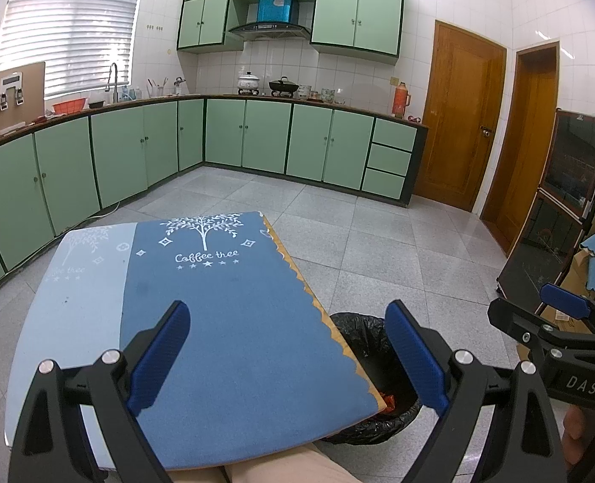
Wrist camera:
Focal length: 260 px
From where the picture was taken, the point at [146, 127] is about 1.66 metres away.
From where the picture was taken, the point at [323, 286] is about 1.26 metres away.
From where the picture was taken, the point at [477, 350] is about 0.95 metres away.
